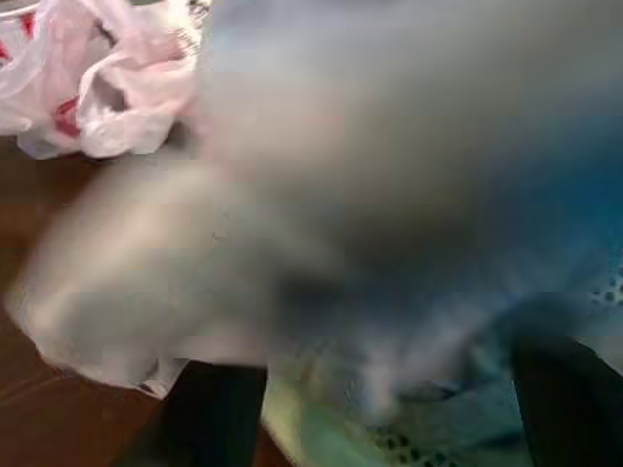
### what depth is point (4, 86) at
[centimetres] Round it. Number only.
41

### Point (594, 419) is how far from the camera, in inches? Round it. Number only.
3

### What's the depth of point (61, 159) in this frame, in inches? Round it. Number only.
19

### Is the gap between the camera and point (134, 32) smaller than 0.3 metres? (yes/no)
no

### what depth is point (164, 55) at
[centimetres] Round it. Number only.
41

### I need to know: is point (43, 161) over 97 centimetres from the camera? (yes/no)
no

